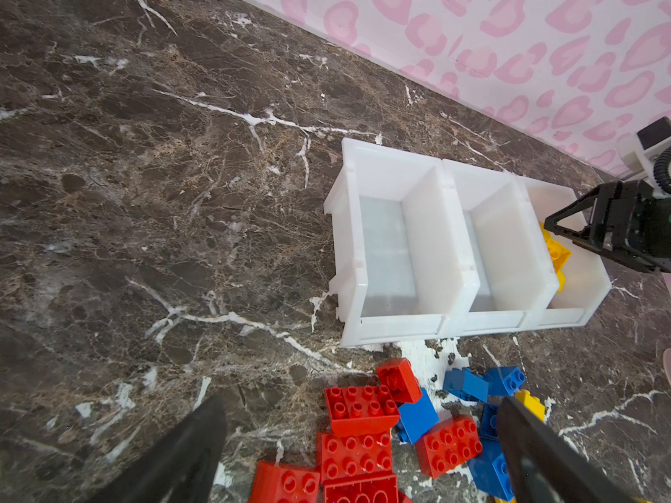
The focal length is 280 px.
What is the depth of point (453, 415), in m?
0.30
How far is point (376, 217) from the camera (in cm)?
35.3
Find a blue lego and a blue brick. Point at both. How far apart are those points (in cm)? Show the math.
Blue lego: pixel (417, 414), depth: about 27.2 cm
Blue brick: pixel (504, 378), depth: about 30.2 cm
Difference across the image: about 10.1 cm
Depth difference = 30.2 - 27.2 = 3.0 cm
Total distance = sqrt(difference across the image^2 + depth difference^2) = sqrt(10.1^2 + 3.0^2) = 10.5 cm
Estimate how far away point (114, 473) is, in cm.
19.2
